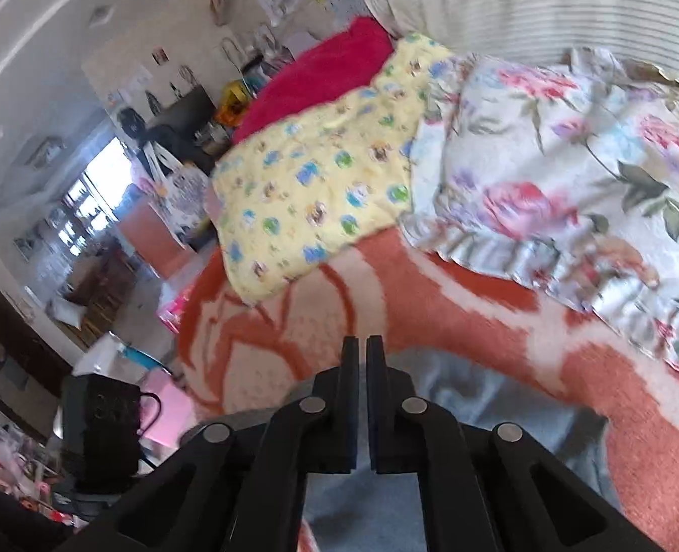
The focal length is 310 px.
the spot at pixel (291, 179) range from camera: 44.9 cm
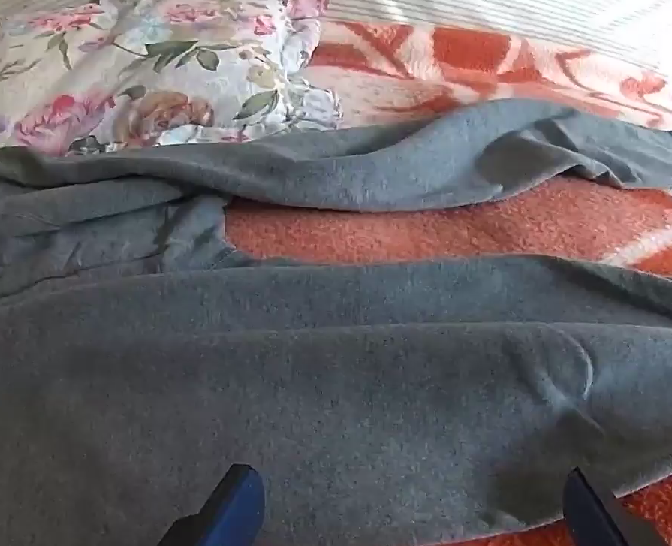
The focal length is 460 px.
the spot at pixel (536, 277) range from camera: 29.4 cm
